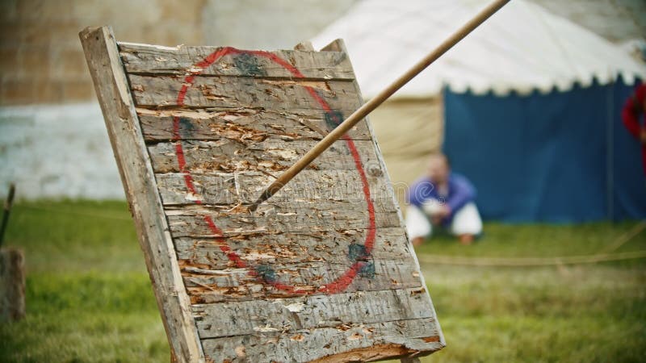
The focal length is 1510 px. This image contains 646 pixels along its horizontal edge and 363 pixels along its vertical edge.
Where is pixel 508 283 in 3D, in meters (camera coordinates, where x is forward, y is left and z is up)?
(10.97, -1.34, -0.74)

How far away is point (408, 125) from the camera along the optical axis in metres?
20.0

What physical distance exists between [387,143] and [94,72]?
15501 mm

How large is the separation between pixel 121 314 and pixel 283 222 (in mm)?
4650

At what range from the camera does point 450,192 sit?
16484mm

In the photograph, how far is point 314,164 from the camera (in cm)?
519

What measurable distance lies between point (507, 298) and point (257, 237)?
5.51 metres

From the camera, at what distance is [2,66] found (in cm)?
2266

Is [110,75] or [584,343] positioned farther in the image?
[584,343]

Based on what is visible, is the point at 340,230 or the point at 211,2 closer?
the point at 340,230

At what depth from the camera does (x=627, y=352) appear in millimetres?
7711

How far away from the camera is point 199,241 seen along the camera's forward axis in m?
4.57

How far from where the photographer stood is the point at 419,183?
56.5ft

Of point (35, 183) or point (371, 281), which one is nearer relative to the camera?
point (371, 281)

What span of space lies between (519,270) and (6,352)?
609 centimetres

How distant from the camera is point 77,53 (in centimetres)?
2250

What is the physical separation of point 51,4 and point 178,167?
18.4 metres

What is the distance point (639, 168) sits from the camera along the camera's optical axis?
725 inches

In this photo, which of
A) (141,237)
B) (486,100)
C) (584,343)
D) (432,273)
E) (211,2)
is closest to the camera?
(141,237)

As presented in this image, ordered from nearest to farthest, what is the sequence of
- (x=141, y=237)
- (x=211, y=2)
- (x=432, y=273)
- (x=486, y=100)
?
(x=141, y=237), (x=432, y=273), (x=486, y=100), (x=211, y=2)

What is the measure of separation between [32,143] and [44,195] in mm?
863

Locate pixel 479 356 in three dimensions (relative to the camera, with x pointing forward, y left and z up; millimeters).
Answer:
(7699, -795, -889)

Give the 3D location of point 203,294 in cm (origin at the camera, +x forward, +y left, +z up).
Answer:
(442, 35, -33)
